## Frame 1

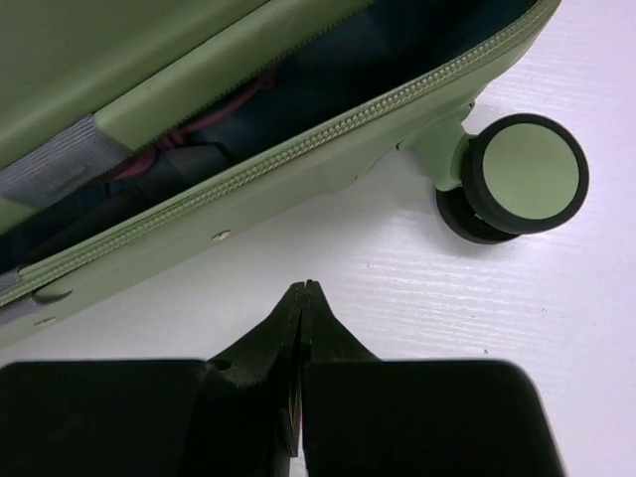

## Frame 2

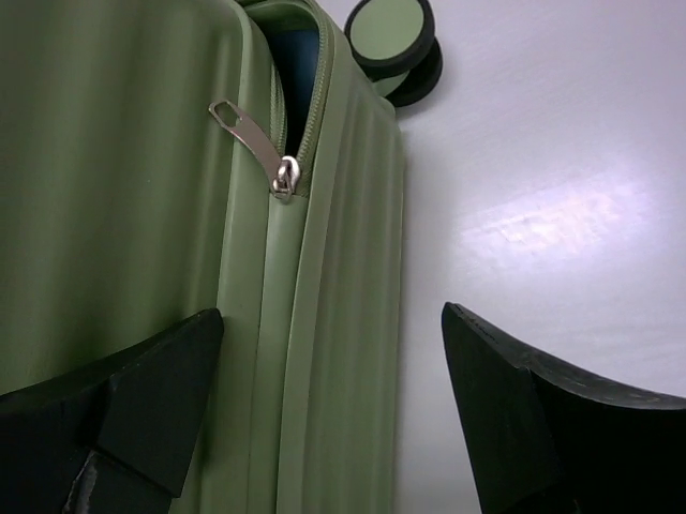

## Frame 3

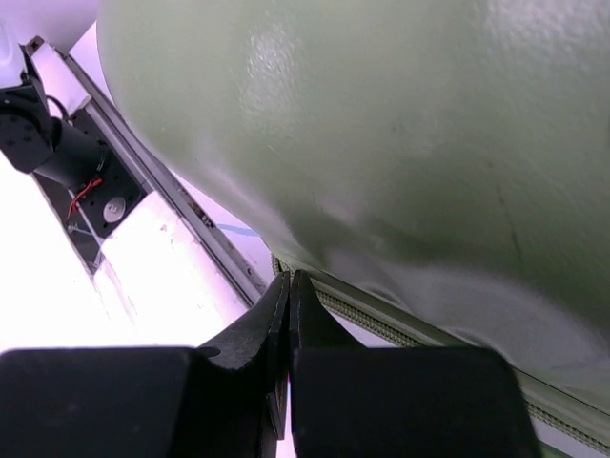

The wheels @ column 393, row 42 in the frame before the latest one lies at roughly 25.0 cm from the camera.
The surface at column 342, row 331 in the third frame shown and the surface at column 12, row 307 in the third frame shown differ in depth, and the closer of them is the surface at column 342, row 331 in the third frame shown.
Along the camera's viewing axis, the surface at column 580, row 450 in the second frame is 6.2 cm out.
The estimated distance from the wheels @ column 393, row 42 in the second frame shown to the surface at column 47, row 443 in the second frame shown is 25.5 cm.
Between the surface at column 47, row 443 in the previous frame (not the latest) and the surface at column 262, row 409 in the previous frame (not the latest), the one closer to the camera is the surface at column 47, row 443 in the previous frame (not the latest).
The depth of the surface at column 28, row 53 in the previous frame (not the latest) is 10.7 cm.
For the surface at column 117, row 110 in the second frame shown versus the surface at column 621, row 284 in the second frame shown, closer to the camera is the surface at column 117, row 110 in the second frame shown.
